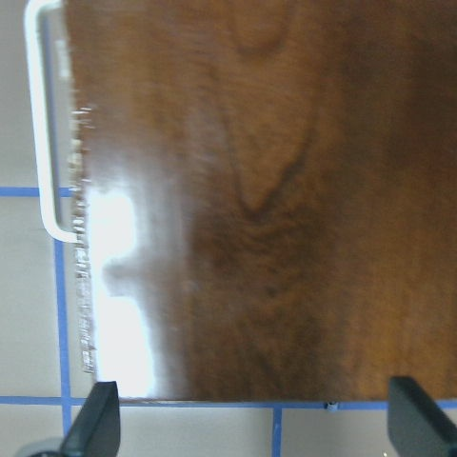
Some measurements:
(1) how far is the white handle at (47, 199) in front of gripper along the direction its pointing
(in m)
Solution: 0.156m
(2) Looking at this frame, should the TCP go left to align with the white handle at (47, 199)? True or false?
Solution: True
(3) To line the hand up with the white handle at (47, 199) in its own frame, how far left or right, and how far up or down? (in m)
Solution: 0.132m to the left and 0.062m up
